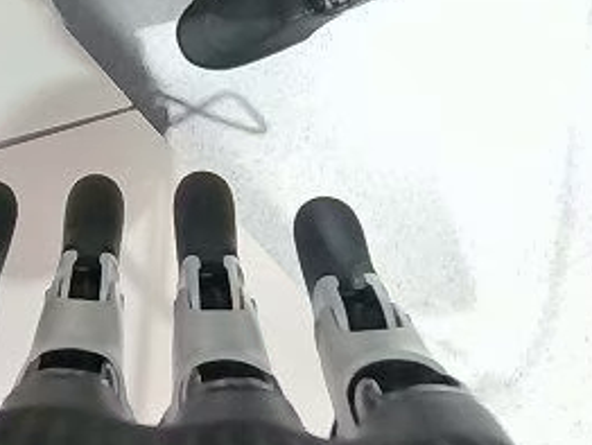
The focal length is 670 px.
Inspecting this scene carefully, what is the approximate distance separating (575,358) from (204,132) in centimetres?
31.0

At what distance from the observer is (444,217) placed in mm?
542

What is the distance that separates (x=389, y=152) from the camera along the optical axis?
0.532 metres

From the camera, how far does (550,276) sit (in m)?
0.552

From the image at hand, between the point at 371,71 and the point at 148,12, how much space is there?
6.64 inches

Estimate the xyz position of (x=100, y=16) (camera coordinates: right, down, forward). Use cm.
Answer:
(-14.5, -15.8, 49.5)

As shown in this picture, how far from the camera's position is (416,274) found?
1.800 feet

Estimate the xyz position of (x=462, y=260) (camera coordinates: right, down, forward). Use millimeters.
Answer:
(115, 28, 548)

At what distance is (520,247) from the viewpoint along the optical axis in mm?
548

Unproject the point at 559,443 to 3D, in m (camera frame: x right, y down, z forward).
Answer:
(0.184, 0.162, 0.574)

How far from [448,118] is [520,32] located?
0.071 metres

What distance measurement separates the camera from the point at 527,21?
1.709 feet

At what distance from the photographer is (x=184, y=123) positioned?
0.520 m

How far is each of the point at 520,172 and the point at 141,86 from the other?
277mm

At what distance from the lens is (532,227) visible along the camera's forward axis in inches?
21.48

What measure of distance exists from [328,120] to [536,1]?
153 millimetres

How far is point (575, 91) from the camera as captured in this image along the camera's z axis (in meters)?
0.530
